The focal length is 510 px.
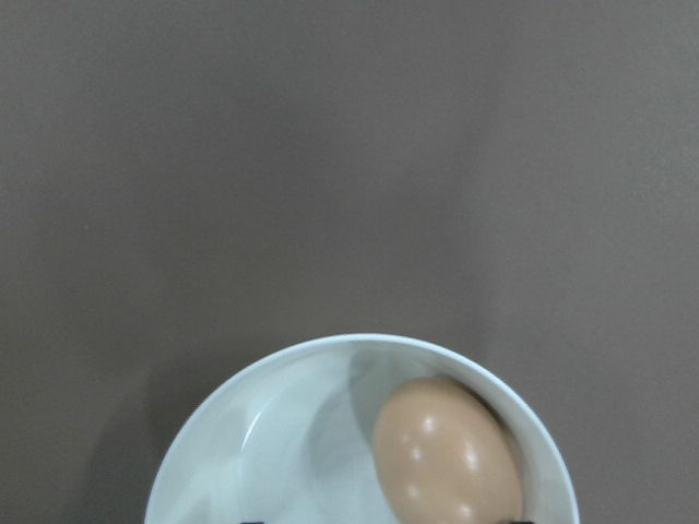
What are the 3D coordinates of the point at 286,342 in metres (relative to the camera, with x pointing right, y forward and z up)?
(-0.023, 0.183, -0.028)

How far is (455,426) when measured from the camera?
14.9 centimetres

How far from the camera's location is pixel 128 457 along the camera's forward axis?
0.595 feet

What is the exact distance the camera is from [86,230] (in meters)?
0.180

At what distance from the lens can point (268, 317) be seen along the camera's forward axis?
18.2 cm

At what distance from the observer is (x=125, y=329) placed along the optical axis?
18.1 cm

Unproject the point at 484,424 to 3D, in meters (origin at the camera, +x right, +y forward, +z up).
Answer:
(0.040, 0.152, -0.048)

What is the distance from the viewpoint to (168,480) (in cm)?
14.3

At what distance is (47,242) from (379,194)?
11.9cm

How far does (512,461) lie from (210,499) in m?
0.095

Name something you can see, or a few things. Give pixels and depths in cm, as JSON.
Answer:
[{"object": "egg", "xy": [448, 452], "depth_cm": 14.6}]

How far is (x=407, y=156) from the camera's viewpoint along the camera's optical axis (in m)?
0.183

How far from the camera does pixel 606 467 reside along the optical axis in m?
0.188

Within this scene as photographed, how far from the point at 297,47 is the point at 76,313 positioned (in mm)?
123

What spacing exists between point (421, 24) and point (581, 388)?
0.145 metres
